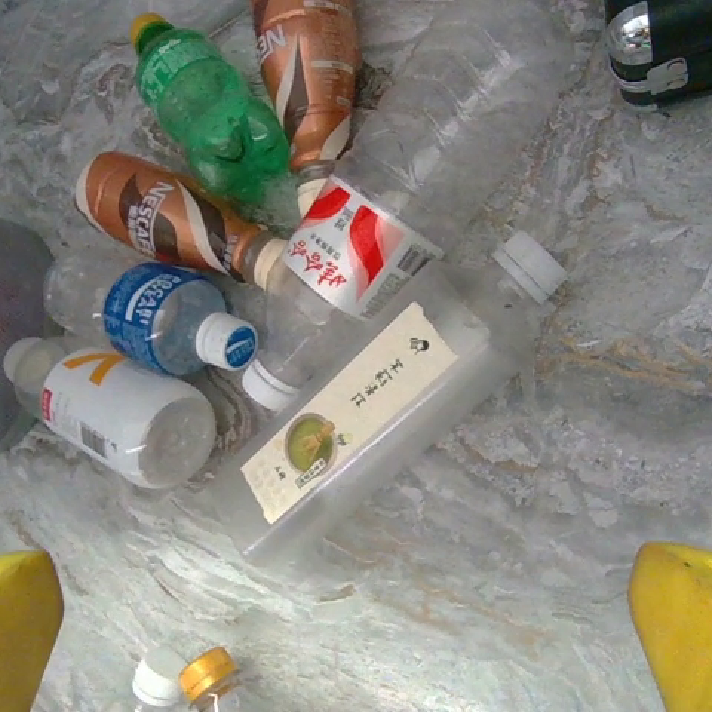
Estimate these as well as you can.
**To pick up the white-capped bottle @ [146, 423], how wide is it across?**
6.0 cm.

**How wide does the green bottle @ [230, 137] measure?**
5.6 cm.

**The brown bottle @ [152, 208] vs the black case @ [672, 48], which is nearer the lens?**
The black case.

**distance the brown bottle @ [152, 208] and the green bottle @ [230, 137]**
6.5 cm.

